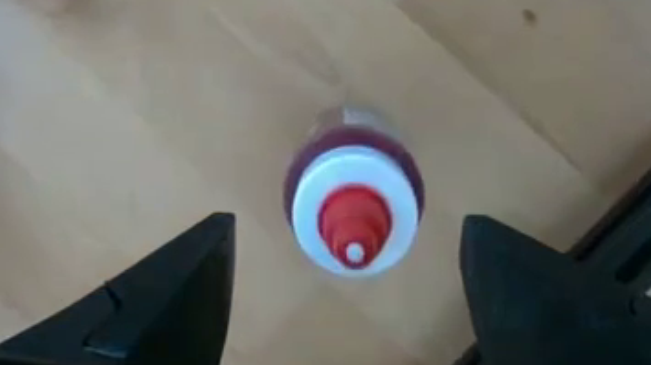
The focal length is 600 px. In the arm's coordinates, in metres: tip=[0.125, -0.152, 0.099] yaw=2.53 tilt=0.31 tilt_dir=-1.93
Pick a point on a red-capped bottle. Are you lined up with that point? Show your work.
Red-capped bottle: at (353, 208)
Where the gripper would land: (346, 229)
Gap right in the image ~ 0.001 m
Gap up in the image ~ 0.004 m
Image right, in the arm's axes = (cos(yaw), sin(yaw)) = (cos(2.53), sin(2.53)) = (-0.819, 0.574)
Image up, in the arm's axes = (-sin(yaw), cos(yaw)) = (-0.574, -0.819)
Move = gap right * image right + gap up * image up = 0.001 * (-0.819, 0.574) + 0.004 * (-0.574, -0.819) = (-0.003, -0.003) m
Target = tip + move = (0.125, -0.152) + (-0.003, -0.003) = (0.122, -0.155) m
Length of the move = sqrt((-0.003)**2 + (-0.003)**2) = 0.004 m
Lined up (within 0.02 m)? 0.004 < 0.02, so yes
